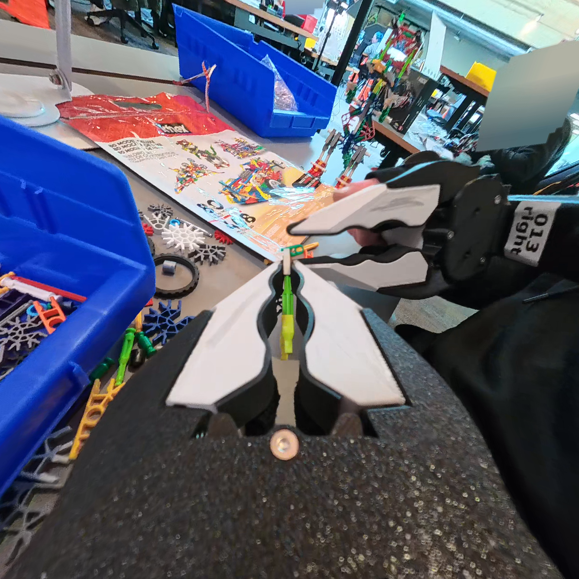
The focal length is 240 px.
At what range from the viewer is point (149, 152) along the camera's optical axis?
0.30 metres

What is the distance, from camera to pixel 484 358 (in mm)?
228

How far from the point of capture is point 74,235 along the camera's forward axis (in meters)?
0.13

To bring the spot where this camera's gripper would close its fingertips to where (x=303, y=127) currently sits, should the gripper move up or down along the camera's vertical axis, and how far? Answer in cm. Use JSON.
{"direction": "up", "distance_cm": 33.1}

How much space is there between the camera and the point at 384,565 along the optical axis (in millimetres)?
37

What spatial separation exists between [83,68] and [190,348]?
0.57 meters

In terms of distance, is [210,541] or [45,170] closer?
[210,541]

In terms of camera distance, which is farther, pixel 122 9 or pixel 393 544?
pixel 122 9

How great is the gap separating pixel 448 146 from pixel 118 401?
7.158 ft

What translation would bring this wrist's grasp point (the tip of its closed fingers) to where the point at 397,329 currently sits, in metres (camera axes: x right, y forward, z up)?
(0.162, 0.212, -0.075)

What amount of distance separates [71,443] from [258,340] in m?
0.12

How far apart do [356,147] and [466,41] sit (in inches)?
246.91

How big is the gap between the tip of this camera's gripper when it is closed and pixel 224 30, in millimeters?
699

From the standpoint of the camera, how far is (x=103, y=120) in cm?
29.7

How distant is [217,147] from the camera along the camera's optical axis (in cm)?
37.5

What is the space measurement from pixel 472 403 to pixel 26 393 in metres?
0.29

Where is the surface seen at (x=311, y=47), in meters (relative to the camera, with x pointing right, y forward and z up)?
(0.228, 2.494, 2.484)

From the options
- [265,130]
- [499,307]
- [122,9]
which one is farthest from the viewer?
[122,9]

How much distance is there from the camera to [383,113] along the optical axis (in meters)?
0.37

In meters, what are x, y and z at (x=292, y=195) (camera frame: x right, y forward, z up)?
(0.005, 0.351, 0.136)

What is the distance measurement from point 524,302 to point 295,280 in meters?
0.27

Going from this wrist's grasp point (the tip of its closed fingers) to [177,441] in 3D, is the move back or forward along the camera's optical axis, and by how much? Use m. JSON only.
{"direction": "back", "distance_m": 0.096}

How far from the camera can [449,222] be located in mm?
167

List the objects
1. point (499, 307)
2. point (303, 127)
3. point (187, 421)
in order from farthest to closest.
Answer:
point (303, 127) → point (499, 307) → point (187, 421)

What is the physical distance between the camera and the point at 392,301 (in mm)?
295

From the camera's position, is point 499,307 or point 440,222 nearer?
point 440,222

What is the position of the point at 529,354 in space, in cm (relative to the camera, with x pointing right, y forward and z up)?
(20.6, 20.8, -5.6)
